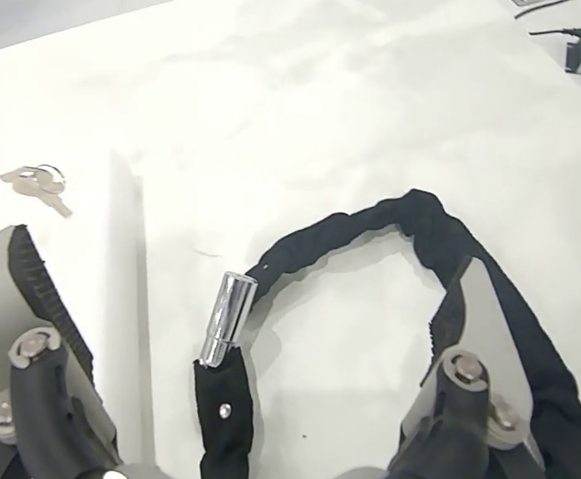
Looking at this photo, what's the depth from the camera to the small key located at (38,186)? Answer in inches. 8.7 in
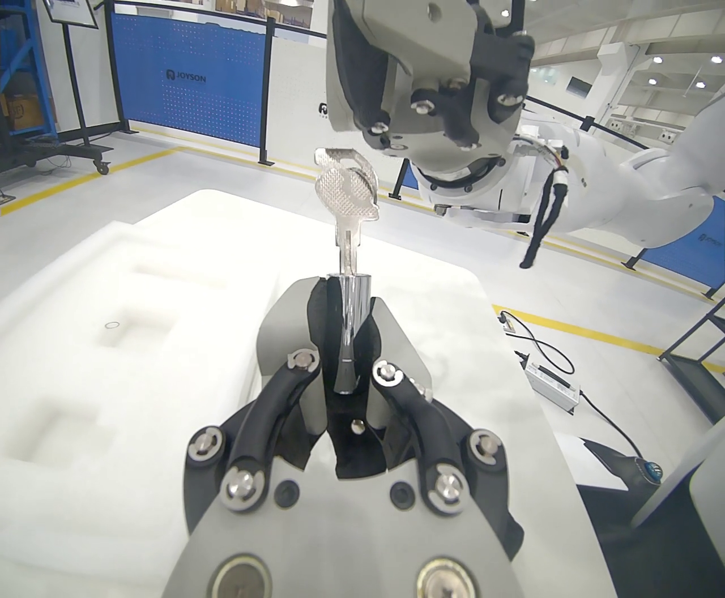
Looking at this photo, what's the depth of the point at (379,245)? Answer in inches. 21.8 in
